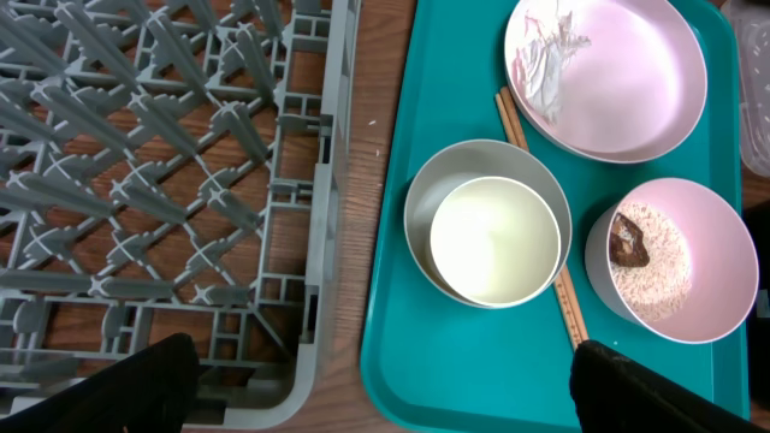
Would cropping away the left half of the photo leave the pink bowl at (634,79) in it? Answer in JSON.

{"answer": "yes"}

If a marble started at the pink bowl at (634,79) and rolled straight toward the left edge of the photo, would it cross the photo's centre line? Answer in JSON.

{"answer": "yes"}

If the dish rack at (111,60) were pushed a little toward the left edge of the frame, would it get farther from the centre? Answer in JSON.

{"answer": "yes"}

